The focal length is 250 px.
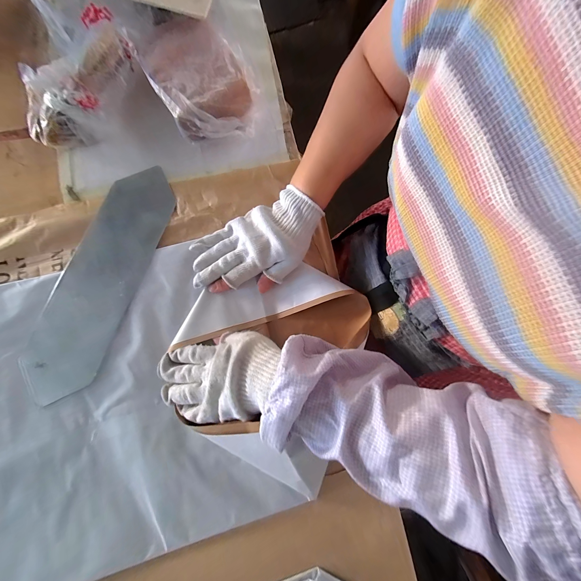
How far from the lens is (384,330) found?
32.0 centimetres

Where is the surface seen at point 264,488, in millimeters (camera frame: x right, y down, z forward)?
(-30, 234, 294)

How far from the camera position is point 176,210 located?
0.368 meters

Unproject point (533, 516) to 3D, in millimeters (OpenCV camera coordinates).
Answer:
(144, 134, 147)

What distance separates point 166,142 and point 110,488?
47.9 centimetres

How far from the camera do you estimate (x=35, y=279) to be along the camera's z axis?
329mm

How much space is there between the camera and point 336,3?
126.4cm

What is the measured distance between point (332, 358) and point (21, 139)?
0.559 meters

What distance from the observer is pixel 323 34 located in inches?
47.74

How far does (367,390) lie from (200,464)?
233mm

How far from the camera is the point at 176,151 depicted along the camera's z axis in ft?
1.270

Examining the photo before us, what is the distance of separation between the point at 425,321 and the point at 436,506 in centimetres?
14.3

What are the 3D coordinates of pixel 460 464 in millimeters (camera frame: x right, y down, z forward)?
(118, 121, 173)

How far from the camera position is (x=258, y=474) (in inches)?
11.65

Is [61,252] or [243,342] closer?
[243,342]

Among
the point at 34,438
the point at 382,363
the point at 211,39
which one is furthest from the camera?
the point at 211,39

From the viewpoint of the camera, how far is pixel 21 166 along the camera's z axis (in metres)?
0.372

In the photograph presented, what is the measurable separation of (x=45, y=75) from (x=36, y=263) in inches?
10.24

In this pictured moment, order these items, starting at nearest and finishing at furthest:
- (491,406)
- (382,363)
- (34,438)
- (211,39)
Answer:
(491,406)
(382,363)
(34,438)
(211,39)

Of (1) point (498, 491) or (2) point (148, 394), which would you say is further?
(2) point (148, 394)

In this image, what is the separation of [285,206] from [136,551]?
432 mm

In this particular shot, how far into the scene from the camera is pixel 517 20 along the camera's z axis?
0.464ft

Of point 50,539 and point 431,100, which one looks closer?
point 431,100
